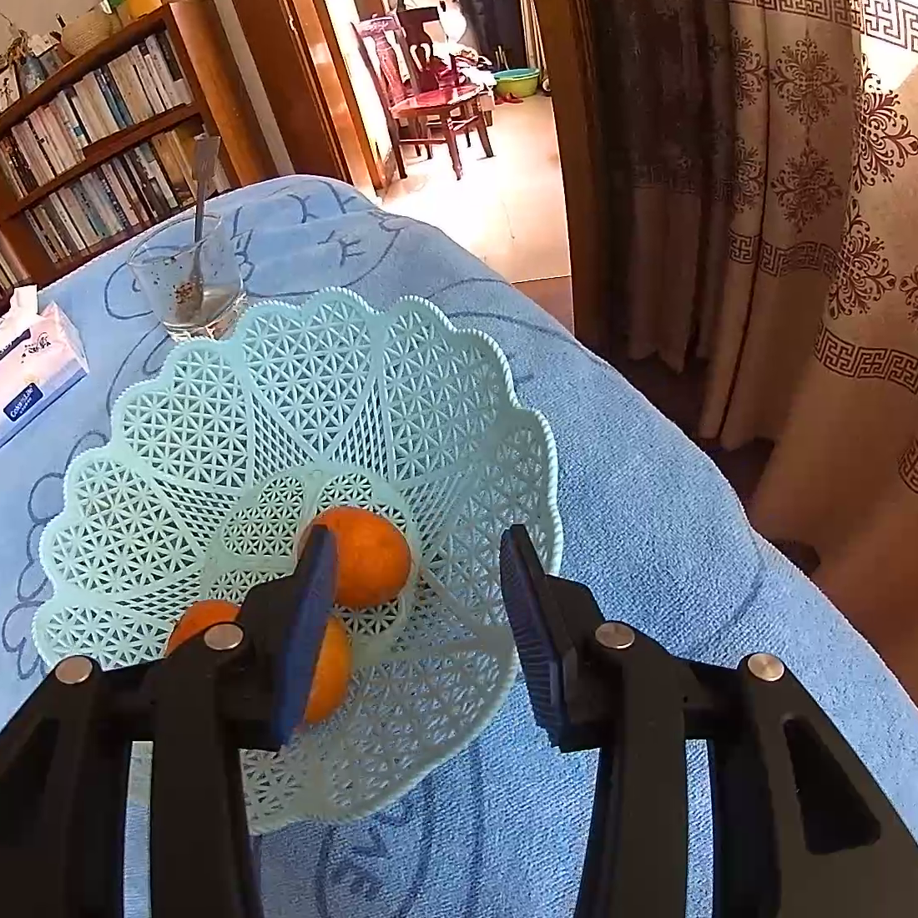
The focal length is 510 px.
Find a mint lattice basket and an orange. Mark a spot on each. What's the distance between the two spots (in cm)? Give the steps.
Mint lattice basket: at (325, 401), depth: about 24.0 cm
Orange: at (370, 548), depth: about 17.5 cm
Difference across the image: about 5.9 cm
Depth difference = 24.0 - 17.5 = 6.5 cm
Straight-line distance = sqrt(difference across the image^2 + depth difference^2) = sqrt(5.9^2 + 6.5^2) = 8.8 cm
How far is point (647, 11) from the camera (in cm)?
59.7
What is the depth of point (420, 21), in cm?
227.8
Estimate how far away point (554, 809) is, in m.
0.120
